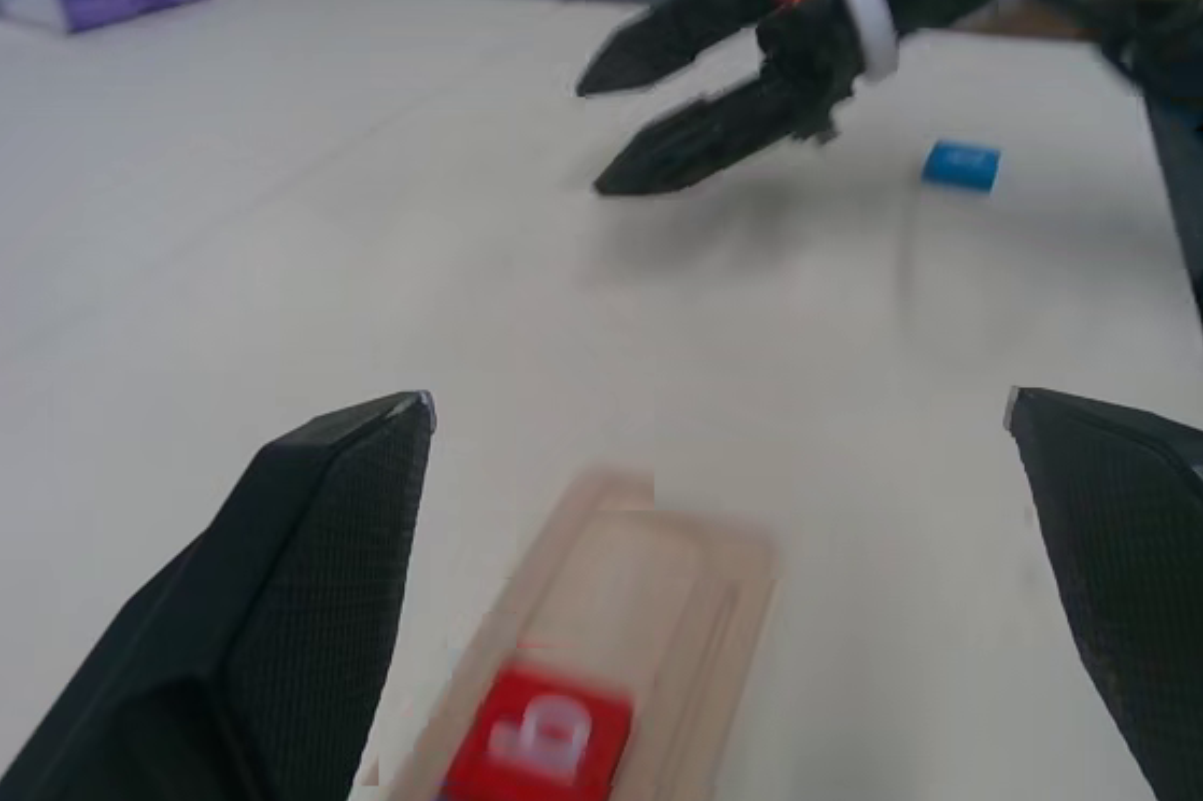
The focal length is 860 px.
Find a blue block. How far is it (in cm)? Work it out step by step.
Pixel: (952, 164)
Edge pixels: (928, 159), (995, 172)
Apparent span = √((995 − 928)² + (172 − 159)²) = 68 px
Physical span ≈ 3.0 cm
Distance from the camera = focal length × physical span ÷ apparent span = 860 × 3.0 ÷ 68 = 37.9 cm
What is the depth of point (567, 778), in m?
0.16
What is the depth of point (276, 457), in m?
0.08
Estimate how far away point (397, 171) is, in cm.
39.8
